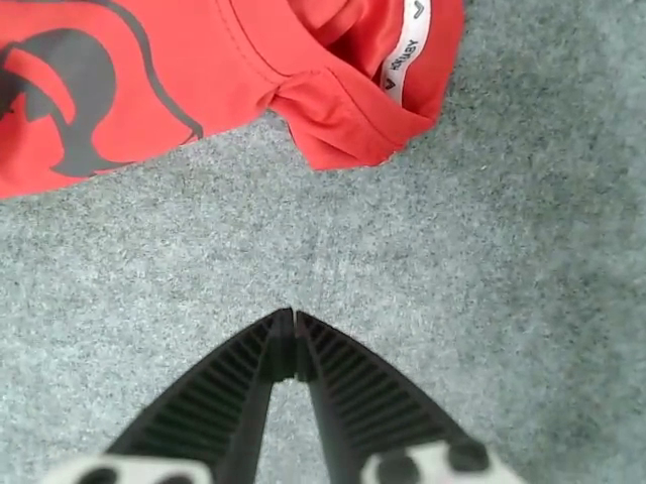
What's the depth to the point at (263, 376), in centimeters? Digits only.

10.7

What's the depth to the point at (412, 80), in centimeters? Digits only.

18.6

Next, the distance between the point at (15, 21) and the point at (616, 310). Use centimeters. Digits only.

27.8

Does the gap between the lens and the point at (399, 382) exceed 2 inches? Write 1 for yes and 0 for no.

1

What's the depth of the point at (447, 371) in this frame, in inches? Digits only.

9.2

